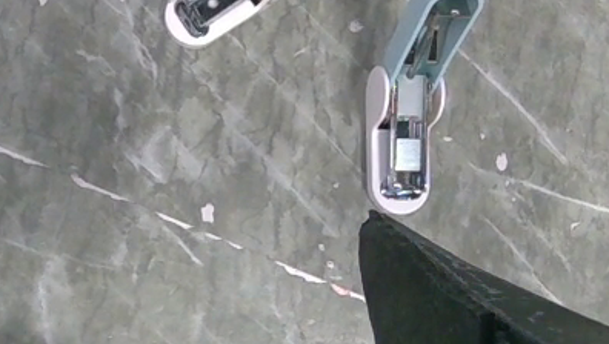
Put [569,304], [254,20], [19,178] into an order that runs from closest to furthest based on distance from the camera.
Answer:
[19,178], [254,20], [569,304]

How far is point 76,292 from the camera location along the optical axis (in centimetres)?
28.1

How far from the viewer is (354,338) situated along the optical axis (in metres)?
0.312

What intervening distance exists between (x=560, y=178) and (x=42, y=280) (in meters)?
0.247

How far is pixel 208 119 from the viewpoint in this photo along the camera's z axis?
0.983ft

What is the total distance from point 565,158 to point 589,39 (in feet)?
0.202

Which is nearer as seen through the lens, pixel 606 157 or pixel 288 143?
pixel 288 143

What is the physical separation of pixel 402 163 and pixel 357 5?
0.079m

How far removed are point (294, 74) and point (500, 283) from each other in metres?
0.214

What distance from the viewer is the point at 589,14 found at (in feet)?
1.147

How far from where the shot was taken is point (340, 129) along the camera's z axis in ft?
1.033

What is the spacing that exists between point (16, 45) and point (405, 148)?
179mm

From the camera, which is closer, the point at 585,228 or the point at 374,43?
the point at 374,43

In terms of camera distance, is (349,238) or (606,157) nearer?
(349,238)

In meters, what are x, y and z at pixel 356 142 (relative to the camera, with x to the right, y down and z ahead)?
(0.022, -0.014, 0.317)

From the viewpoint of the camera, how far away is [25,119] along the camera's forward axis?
0.279 m

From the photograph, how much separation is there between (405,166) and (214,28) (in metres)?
0.105

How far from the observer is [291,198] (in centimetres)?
30.8

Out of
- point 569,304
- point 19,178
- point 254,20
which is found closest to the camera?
point 19,178

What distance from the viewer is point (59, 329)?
0.915 feet

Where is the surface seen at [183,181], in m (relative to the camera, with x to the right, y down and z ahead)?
(-0.055, 0.004, 0.295)

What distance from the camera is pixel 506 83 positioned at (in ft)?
1.105

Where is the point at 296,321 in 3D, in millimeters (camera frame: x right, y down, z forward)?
(-5, 67, 306)
